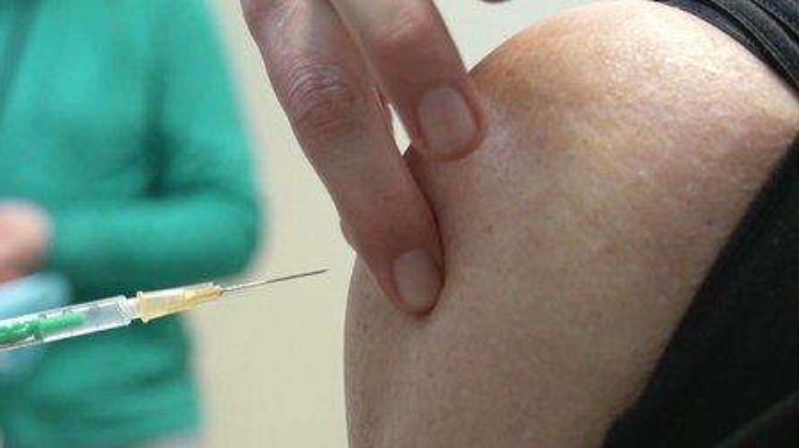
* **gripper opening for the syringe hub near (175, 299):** 0.5 cm
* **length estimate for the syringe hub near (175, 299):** 1.9 cm
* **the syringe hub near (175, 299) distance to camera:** 44.5 cm
